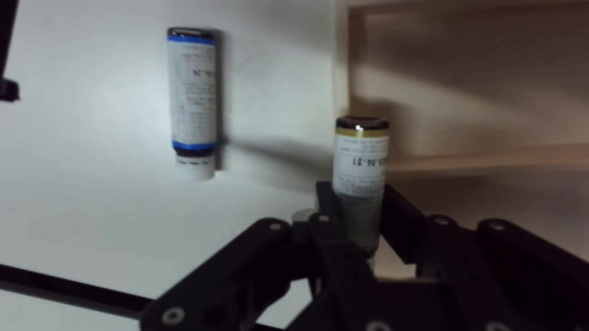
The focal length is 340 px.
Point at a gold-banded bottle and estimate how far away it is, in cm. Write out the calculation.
Location: (361, 161)
Edges: (331, 185), (384, 189)
Size in the image = sqrt((384 - 331)^2 + (189 - 185)^2) = 53 px
Real size: about 2.4 cm
Distance from the camera = focal length * real size / size in the image = 340 * 2.4 / 53 = 15.4 cm
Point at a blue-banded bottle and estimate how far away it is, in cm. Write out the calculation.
Location: (192, 92)
Edges: (190, 28), (196, 180)
Size in the image = sqrt((196 - 190)^2 + (180 - 28)^2) = 152 px
Real size: about 8.0 cm
Distance from the camera = focal length * real size / size in the image = 340 * 8.0 / 152 = 17.9 cm
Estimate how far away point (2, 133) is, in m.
0.20
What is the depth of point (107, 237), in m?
0.22
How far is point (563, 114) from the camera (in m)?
0.20
